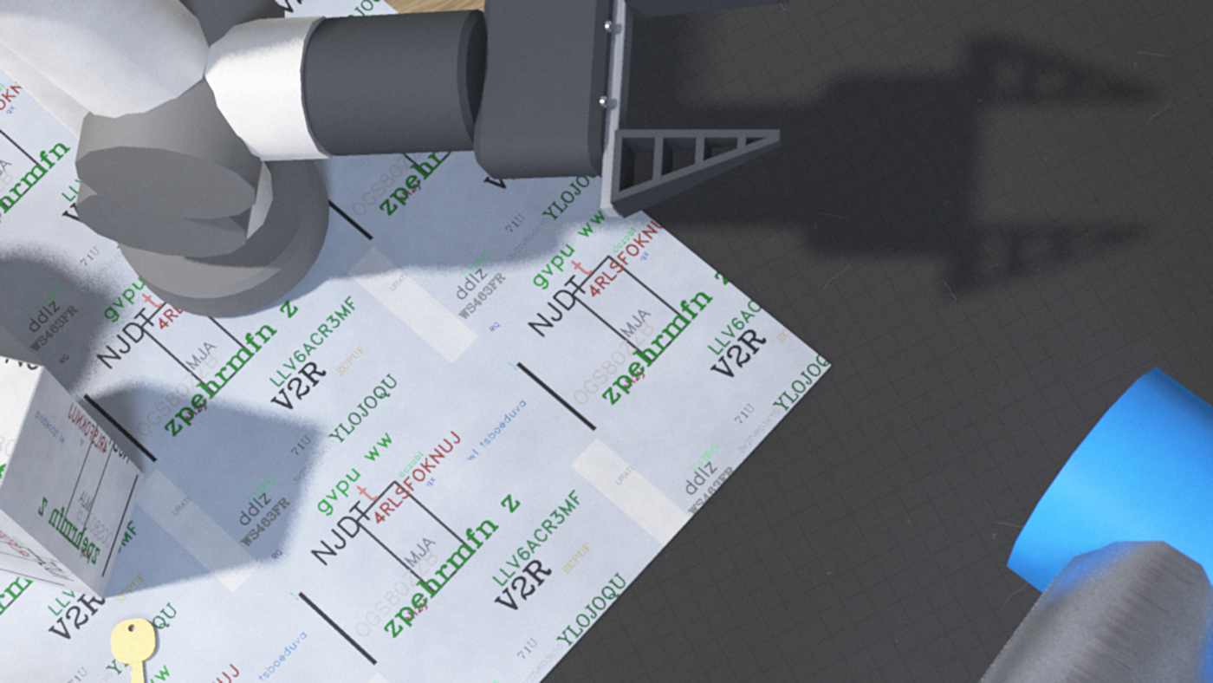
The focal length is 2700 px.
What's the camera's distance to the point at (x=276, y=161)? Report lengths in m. The point at (x=276, y=161) sits about 1.35 metres away.
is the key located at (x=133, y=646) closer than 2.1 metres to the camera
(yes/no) Yes
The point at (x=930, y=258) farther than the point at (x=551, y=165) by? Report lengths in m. The point at (x=930, y=258) sits 0.19 metres further back.
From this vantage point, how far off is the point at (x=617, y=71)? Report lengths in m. The camera is 1.15 metres from the point at (x=617, y=71).
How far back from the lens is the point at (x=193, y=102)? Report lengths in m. Maybe 1.17 metres.
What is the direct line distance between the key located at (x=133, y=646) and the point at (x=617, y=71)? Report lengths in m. approx 0.39 metres
